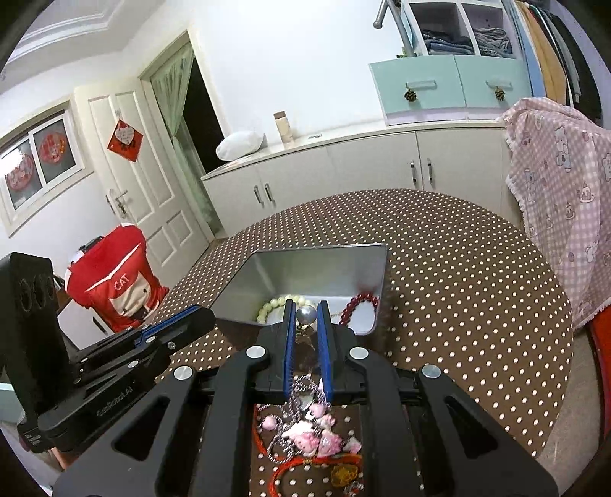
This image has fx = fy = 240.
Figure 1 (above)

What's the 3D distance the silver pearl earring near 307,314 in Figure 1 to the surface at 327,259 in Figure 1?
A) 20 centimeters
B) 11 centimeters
B
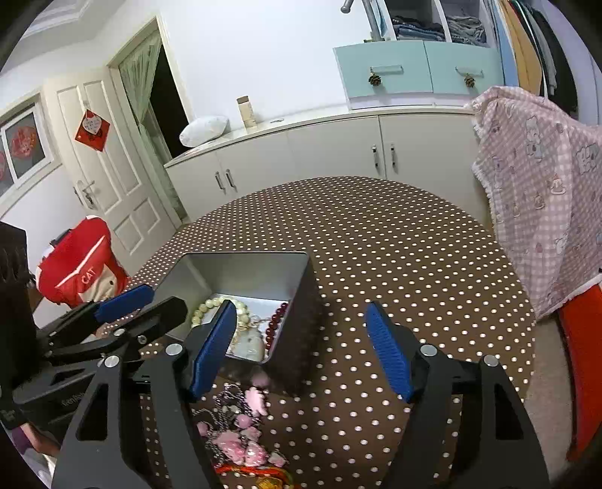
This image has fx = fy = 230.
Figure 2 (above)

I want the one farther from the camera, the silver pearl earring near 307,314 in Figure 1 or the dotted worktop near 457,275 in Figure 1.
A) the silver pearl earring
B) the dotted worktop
B
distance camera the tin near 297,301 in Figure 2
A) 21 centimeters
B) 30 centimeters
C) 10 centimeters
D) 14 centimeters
D
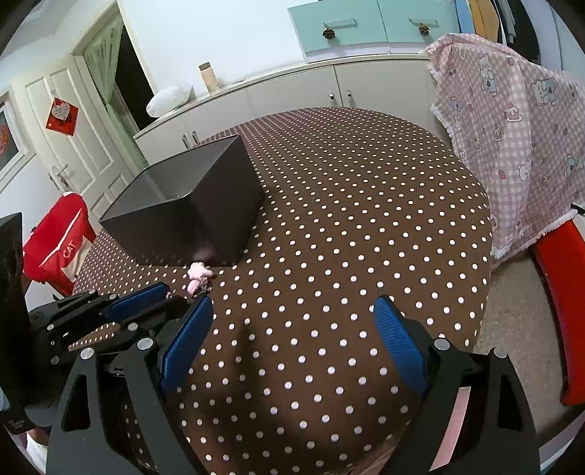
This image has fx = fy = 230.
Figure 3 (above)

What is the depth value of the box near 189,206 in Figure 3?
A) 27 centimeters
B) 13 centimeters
B
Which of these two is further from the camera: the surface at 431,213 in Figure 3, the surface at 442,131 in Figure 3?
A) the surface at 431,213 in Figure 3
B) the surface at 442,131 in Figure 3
B
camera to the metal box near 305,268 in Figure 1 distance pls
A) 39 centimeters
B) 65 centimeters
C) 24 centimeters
C
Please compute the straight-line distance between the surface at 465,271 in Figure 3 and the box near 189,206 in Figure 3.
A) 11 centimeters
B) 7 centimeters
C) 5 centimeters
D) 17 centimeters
D
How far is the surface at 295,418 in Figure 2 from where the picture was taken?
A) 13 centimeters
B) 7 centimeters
A
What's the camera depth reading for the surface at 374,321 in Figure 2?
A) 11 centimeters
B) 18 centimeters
A
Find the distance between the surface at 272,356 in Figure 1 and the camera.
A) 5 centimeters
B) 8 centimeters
B
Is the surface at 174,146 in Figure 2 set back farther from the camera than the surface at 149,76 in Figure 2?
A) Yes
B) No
A
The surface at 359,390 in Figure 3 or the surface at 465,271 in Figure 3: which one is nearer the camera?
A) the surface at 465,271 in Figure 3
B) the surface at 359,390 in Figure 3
B
